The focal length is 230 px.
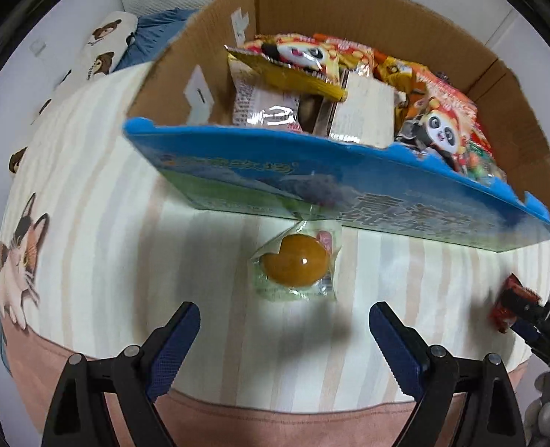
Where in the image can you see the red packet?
(502, 316)

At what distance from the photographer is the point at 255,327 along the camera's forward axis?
0.483 feet

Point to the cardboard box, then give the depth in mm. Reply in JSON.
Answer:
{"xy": [319, 173], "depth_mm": 88}

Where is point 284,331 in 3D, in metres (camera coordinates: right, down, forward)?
(0.006, 0.076, 0.147)

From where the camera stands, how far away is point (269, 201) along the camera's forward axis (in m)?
0.133

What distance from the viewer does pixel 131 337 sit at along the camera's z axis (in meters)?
0.137

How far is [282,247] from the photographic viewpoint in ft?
0.496

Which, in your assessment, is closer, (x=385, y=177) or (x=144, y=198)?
(x=385, y=177)

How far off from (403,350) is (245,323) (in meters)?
0.109

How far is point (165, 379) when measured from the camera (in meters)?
0.064

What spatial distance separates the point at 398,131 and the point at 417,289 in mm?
130

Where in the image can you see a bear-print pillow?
(97, 51)

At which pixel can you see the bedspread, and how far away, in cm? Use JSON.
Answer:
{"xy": [282, 424], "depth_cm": 12.8}

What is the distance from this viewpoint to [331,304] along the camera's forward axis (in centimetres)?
15.3

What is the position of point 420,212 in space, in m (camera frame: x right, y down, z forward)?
(0.082, -0.007, 0.109)

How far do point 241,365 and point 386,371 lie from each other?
117 mm

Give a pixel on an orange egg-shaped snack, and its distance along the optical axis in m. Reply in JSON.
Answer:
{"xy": [295, 265], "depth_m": 0.148}

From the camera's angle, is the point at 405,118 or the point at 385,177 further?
the point at 405,118

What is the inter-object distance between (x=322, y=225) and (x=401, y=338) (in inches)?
4.14

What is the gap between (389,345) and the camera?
0.079 m

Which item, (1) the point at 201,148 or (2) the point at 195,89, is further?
(2) the point at 195,89

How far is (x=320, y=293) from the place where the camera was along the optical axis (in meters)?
0.155
